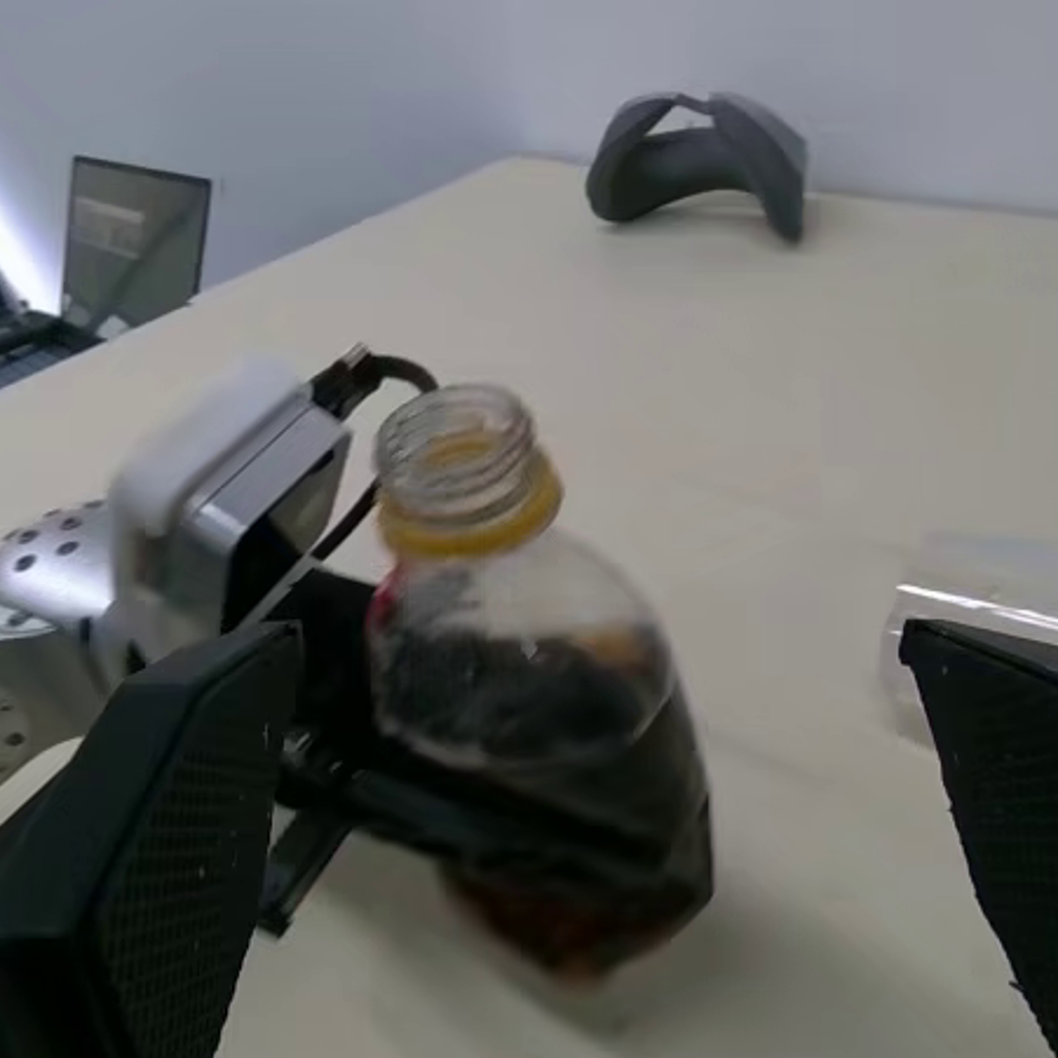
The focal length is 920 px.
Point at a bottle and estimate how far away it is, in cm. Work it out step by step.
Location: (524, 669)
Endpoints: (395, 736), (657, 627)
Size in the image = √((657 − 395)² + (736 − 627)²) = 284 px
Physical size ≈ 5.2 cm
Depth = focal length × physical size ÷ size in the image = 920 × 5.2 ÷ 284 = 16.8 cm
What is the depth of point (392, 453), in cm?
15.3
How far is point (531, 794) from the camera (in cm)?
17.2
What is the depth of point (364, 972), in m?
0.267
